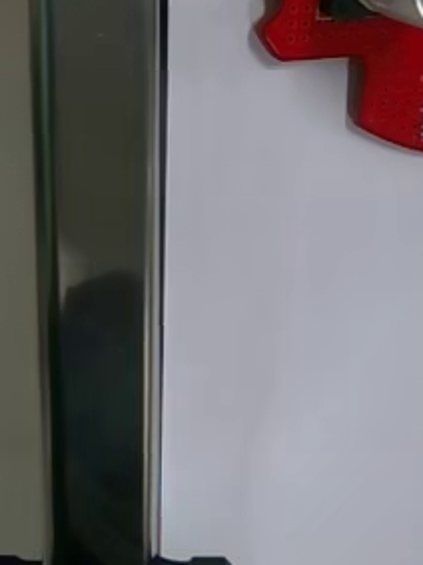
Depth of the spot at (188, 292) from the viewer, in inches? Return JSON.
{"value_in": 5.3}
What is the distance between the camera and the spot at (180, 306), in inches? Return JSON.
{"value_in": 5.3}
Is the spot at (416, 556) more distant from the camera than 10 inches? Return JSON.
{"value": false}
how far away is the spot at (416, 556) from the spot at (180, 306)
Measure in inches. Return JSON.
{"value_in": 3.2}
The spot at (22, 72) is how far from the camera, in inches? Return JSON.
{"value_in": 4.4}
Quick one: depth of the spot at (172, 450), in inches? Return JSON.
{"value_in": 5.7}
